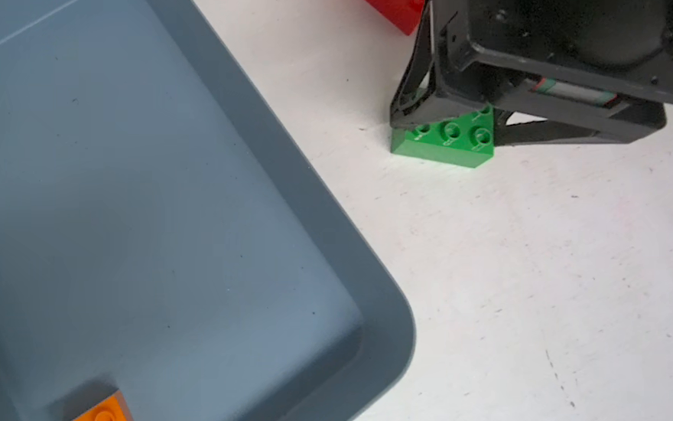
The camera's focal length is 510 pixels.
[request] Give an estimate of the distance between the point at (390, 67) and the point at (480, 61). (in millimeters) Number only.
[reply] 124
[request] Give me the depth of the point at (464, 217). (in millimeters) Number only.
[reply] 314
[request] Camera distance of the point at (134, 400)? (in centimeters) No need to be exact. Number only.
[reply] 24
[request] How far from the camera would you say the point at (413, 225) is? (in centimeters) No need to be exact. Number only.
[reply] 30
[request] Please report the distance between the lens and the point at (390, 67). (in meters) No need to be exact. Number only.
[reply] 0.33
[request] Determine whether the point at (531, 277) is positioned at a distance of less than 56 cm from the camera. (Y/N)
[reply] Y
